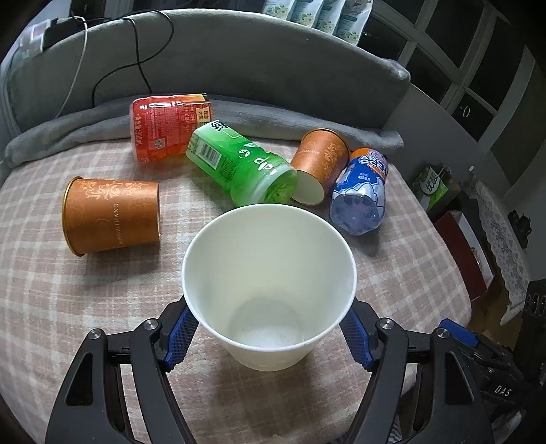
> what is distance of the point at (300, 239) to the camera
11.3 cm
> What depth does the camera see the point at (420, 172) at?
54.9 cm
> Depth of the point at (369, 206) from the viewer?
19.5 cm
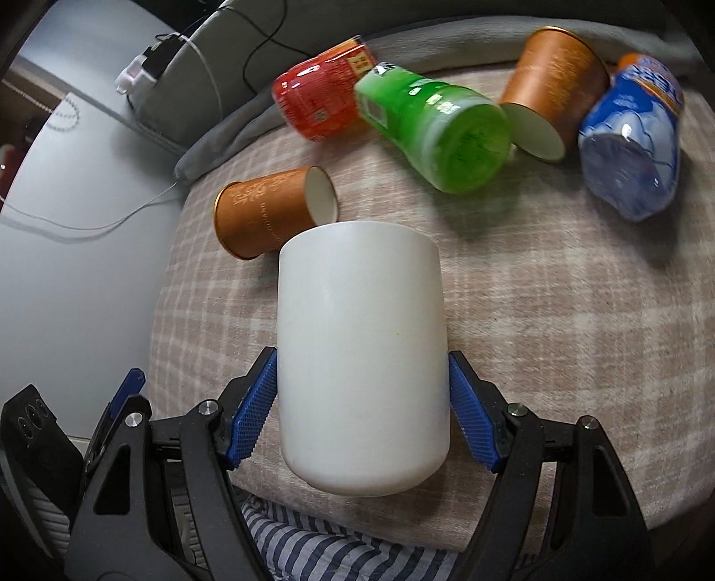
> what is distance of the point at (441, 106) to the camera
11.5 cm
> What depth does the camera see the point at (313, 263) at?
9.0 cm
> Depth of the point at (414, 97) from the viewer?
13.2 cm
